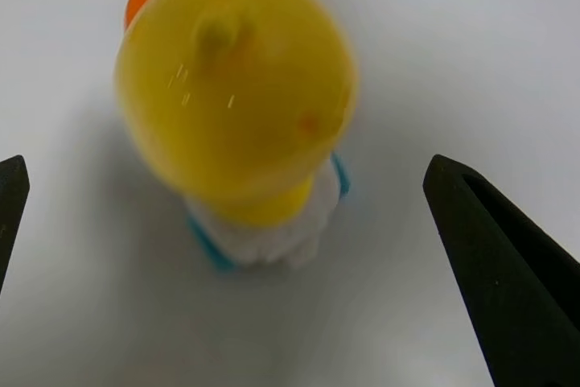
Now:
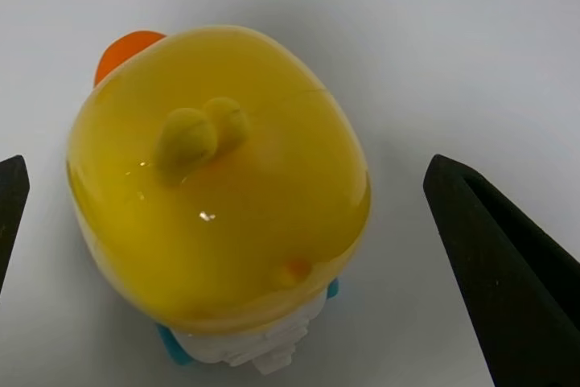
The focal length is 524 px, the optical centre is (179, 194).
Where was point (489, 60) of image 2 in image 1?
out of view
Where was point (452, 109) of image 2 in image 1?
[433, 21]
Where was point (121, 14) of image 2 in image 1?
out of view
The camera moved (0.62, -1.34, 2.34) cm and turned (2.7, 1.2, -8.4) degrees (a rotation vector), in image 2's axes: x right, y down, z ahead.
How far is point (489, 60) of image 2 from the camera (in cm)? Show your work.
Match in image 1: out of view, so can't triangulate
Depth ≈ 19.9 cm
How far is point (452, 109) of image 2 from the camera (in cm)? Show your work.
Match in image 1: (433, 21)
Lens distortion: small
Corrected for the turn = (433, 21) rotated by (-2.7, -1.2, 8.4) degrees = (437, 87)
Disparity in y = 87 - 109 = -22 px
Pixels from centre = 87 - 194 = -107 px
Depth = (focal length * move down - pixels from centre * move ahead) / disparity = (524 * (-1.34) - (-107) * 2.34) / (-22) = (-702.16 - (-250.38)) / (-22) = -451.78 / (-22) = 20.5 cm
